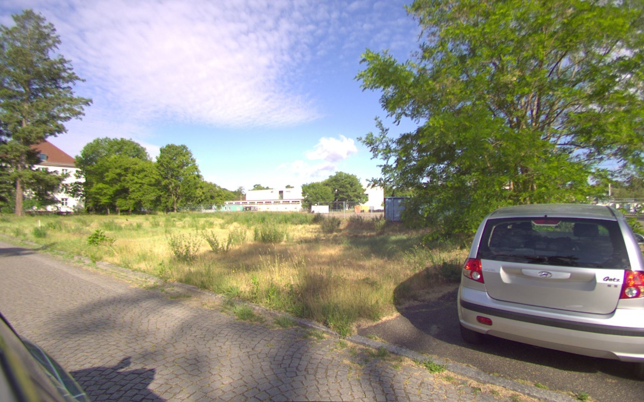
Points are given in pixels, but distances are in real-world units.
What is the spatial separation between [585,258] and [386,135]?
811 centimetres

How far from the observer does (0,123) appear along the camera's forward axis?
46.7 m

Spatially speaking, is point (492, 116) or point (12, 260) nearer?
point (492, 116)

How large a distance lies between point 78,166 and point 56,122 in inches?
953

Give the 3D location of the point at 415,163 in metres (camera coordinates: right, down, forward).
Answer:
(2.89, -1.04, 9.82)

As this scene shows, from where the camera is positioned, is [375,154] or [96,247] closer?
[375,154]

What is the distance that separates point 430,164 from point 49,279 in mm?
8913

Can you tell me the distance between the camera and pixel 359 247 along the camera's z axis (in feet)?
34.8

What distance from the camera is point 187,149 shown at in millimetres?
55355

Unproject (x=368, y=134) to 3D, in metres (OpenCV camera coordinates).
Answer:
(1.59, -1.97, 10.33)

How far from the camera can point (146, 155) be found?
7952 centimetres

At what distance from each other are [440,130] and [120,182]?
70.6 m

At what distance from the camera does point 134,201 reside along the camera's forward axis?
68.3m

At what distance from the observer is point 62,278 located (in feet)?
24.2

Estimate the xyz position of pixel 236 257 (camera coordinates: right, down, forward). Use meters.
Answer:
(-2.49, 1.74, 10.41)

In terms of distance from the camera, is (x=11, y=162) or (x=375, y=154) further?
(x=11, y=162)

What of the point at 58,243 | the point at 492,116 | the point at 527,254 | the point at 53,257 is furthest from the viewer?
the point at 58,243

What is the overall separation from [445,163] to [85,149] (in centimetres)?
8777

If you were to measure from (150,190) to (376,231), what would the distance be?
48.5 metres

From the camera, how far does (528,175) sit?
7984mm

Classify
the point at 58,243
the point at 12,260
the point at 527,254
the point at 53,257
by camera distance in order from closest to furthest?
the point at 527,254
the point at 12,260
the point at 53,257
the point at 58,243

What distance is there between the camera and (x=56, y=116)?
48381 millimetres

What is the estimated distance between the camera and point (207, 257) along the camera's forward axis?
10218 mm
